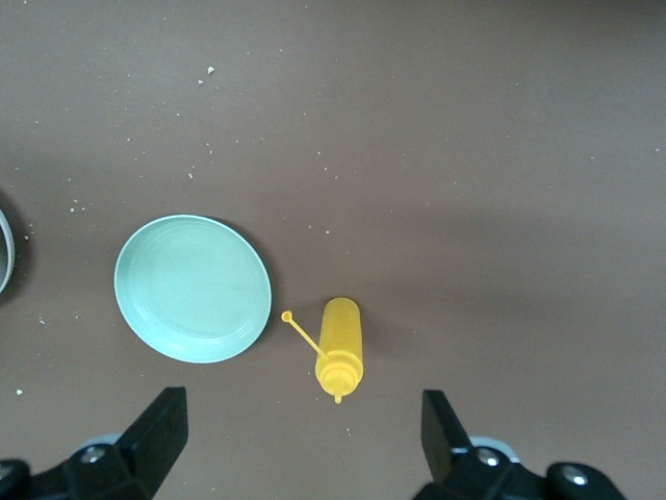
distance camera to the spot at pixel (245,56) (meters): 0.446
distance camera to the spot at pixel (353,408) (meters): 0.571
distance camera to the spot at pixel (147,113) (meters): 0.467
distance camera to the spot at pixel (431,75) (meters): 0.445
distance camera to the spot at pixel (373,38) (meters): 0.437
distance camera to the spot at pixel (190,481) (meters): 0.618
